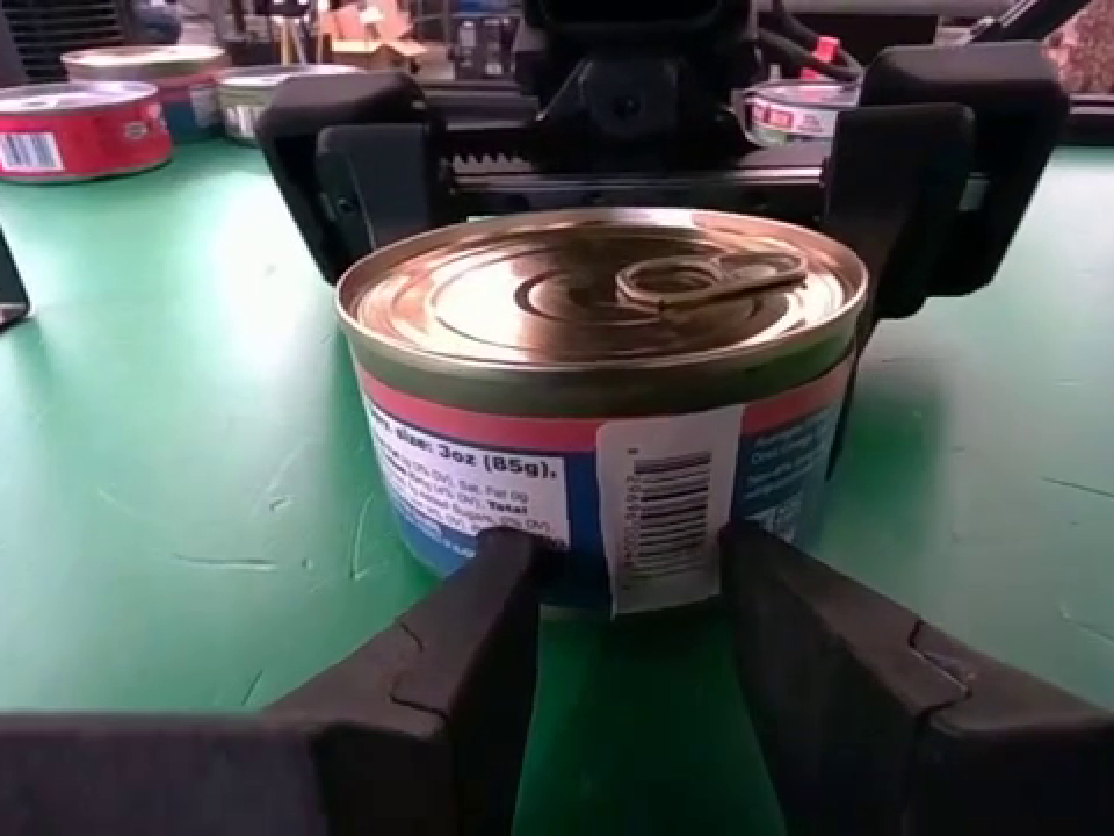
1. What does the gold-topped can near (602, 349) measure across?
About 7.0cm across.
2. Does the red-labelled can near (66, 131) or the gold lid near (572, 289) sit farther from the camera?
The red-labelled can, it's more distant.
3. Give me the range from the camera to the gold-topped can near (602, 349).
About 10.1cm.
